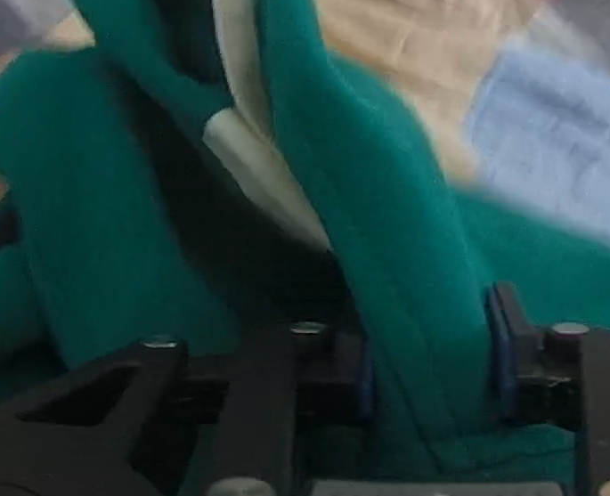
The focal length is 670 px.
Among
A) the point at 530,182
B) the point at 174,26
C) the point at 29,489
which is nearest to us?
the point at 29,489

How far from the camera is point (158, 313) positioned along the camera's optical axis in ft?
0.522

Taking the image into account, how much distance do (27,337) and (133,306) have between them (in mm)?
45

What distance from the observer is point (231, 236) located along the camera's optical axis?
0.159 m

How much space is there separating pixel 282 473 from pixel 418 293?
58 mm

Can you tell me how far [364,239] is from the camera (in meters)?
0.123

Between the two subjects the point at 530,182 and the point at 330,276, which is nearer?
the point at 330,276

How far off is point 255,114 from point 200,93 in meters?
0.015

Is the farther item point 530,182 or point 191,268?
point 530,182

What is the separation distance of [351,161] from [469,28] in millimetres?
443

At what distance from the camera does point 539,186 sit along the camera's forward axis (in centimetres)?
42.6

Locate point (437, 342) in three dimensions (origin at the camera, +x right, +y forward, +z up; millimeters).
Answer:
(24, 121, -18)

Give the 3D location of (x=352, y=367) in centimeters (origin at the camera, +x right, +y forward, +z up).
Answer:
(0.7, 10.5, -1.9)

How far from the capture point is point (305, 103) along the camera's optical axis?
0.122 metres

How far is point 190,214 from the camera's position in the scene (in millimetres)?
163

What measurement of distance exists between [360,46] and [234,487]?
0.409 m

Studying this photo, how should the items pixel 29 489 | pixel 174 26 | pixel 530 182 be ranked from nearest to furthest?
1. pixel 29 489
2. pixel 174 26
3. pixel 530 182

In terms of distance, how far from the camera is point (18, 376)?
0.181 meters

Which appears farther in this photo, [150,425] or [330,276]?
[330,276]

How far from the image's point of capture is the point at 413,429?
0.119m

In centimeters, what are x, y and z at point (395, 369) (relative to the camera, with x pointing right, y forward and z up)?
(1.6, 11.9, -2.2)

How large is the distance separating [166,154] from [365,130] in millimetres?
66

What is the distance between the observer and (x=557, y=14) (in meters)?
0.536
